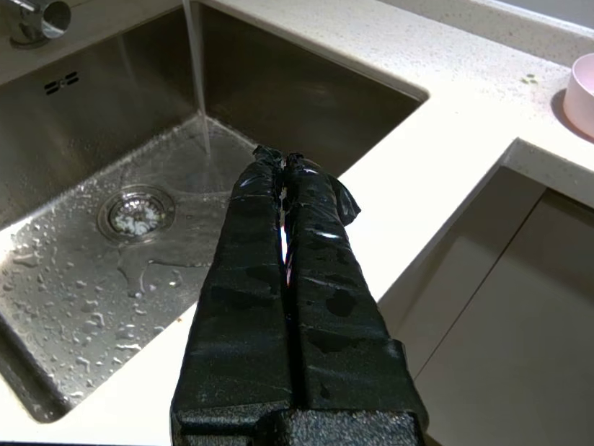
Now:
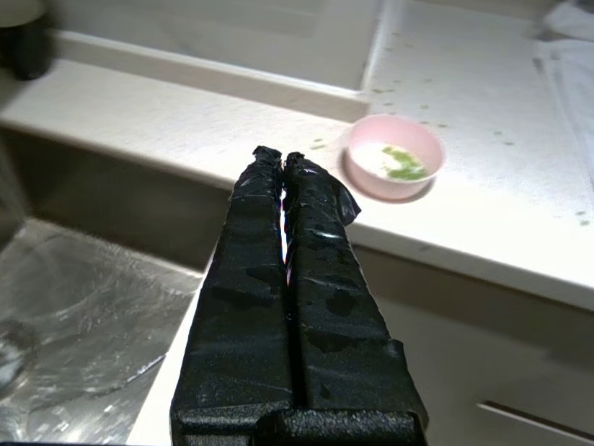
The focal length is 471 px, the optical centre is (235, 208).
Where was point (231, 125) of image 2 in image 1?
[432, 44]
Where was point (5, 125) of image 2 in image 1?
[211, 4]
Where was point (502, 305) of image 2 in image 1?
out of view
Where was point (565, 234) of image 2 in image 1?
out of view
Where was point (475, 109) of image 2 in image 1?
out of view
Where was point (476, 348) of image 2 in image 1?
out of view
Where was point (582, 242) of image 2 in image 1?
out of view
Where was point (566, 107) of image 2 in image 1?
out of view
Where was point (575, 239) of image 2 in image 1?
out of view
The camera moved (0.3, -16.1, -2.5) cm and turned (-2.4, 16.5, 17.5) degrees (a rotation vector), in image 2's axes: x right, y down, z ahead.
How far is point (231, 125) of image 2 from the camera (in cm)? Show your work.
In image 1: (432, 44)
Lens distortion: small
Corrected for the turn = (432, 44) rotated by (2.4, -16.5, -17.5) degrees = (233, 2)
Shift in y = 2 - 125 = -123 px
Pixels from centre = 2 - 208 = -206 px
Depth = (focal length * move down - pixels from centre * move ahead) / shift = (471 * (-16.1) - (-206) * (-2.5)) / (-123) = (-7583.1 - 515) / (-123) = -8098.1 / (-123) = 65.8 cm
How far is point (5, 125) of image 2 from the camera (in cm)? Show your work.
In image 1: (211, 4)
Lens distortion: small
Corrected for the turn = (211, 4) rotated by (2.4, -16.5, -17.5) degrees = (-3, 3)
Shift in y = 3 - 125 = -122 px
Pixels from centre = 3 - 208 = -205 px
Depth = (focal length * move down - pixels from centre * move ahead) / shift = (471 * (-16.1) - (-205) * (-2.5)) / (-122) = (-7583.1 - 512.5) / (-122) = -8095.6 / (-122) = 66.4 cm
